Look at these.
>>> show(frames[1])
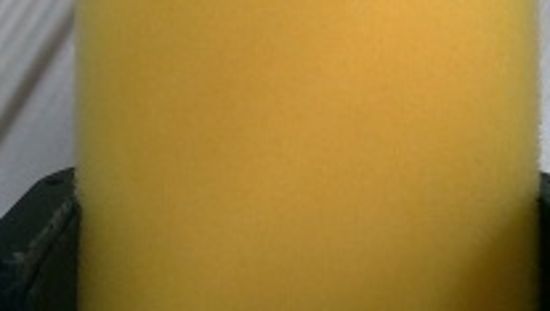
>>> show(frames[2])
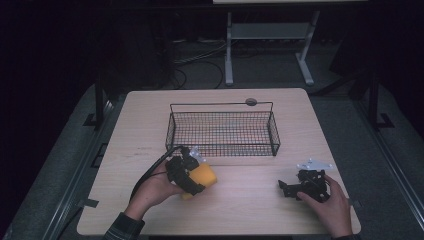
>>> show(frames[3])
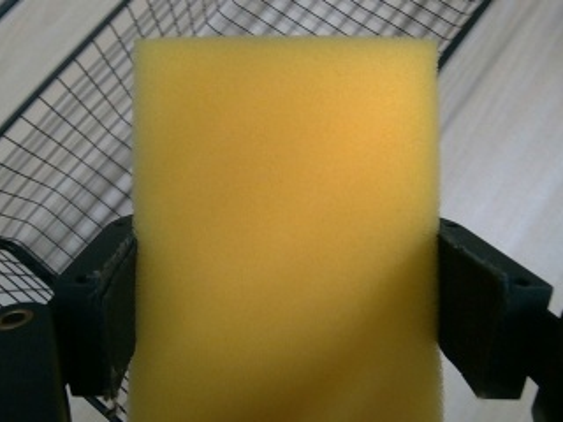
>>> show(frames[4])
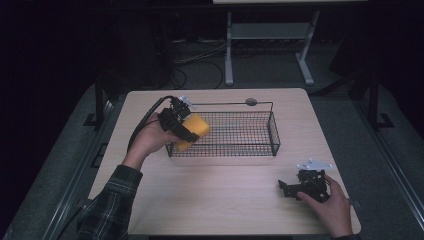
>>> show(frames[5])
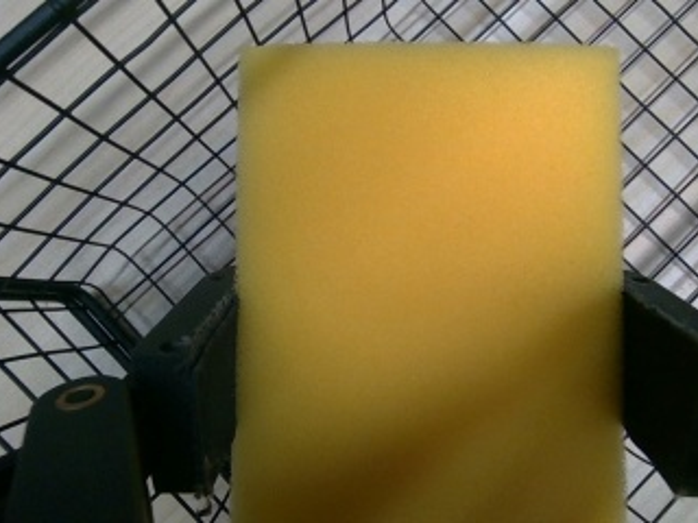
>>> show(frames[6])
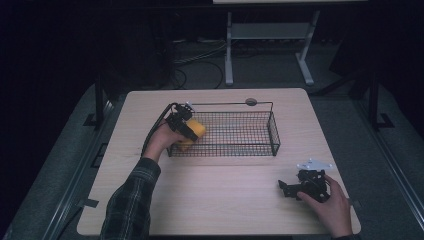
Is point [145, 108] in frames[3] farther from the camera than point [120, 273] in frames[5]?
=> nope
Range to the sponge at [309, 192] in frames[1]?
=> around 7.5 cm
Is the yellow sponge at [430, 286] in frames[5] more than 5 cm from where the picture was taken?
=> yep
